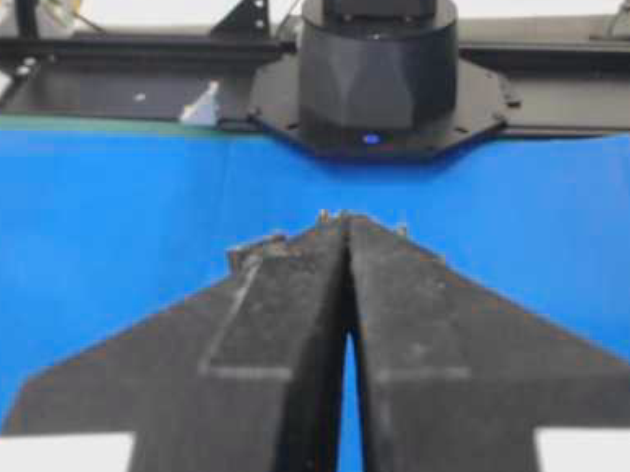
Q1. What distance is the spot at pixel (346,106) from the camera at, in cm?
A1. 78.2 centimeters

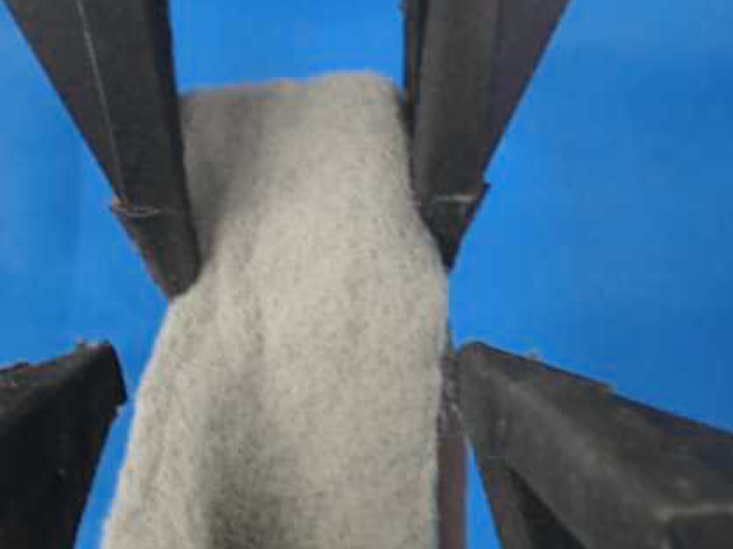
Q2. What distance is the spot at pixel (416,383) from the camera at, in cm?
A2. 18.8 centimeters

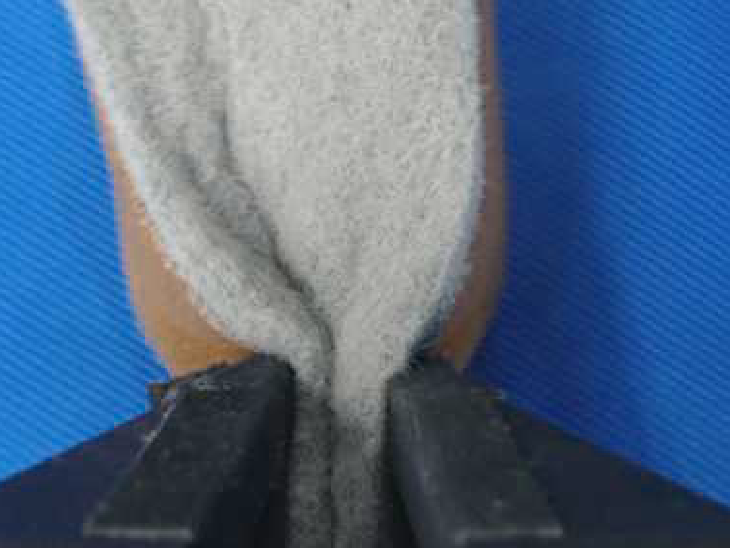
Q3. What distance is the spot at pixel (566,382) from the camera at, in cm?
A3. 17.9 centimeters

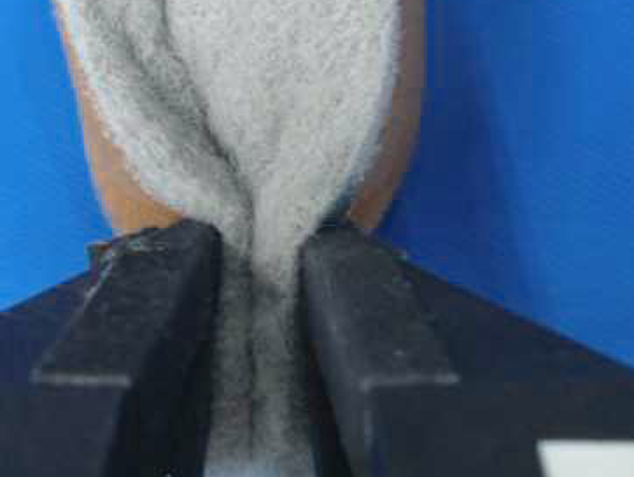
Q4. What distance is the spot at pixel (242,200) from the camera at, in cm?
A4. 15.0 centimeters

